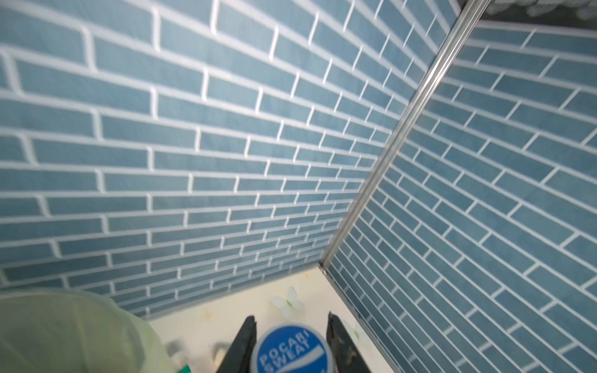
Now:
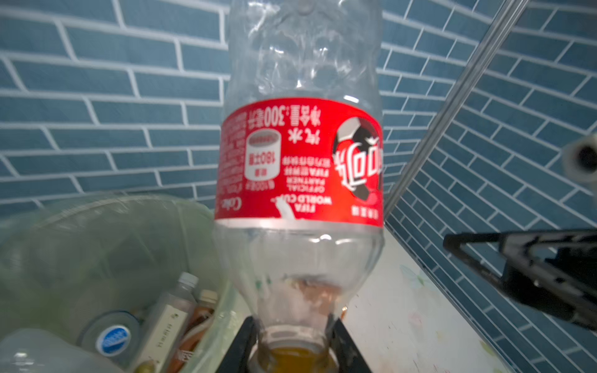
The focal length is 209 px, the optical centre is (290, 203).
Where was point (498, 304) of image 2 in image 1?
[420, 351]
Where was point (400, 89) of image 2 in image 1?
[334, 161]
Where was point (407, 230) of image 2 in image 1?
[344, 279]
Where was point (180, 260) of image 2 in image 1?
[73, 358]
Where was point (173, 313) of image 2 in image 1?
out of view
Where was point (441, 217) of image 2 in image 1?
[371, 270]
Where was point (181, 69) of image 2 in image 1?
[100, 138]
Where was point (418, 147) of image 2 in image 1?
[352, 206]
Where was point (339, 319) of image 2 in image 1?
moved
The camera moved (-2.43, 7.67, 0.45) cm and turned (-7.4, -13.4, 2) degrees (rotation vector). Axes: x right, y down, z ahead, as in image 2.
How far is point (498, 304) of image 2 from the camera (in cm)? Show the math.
In image 1: (420, 351)
Lens distortion: small, but non-square pixels can throw off triangulation
Depth by eye ≈ 58.2 cm
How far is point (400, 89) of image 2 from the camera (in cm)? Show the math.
In image 1: (334, 161)
Lens distortion: small, but non-square pixels can throw off triangulation
Depth by eye ≈ 51.9 cm
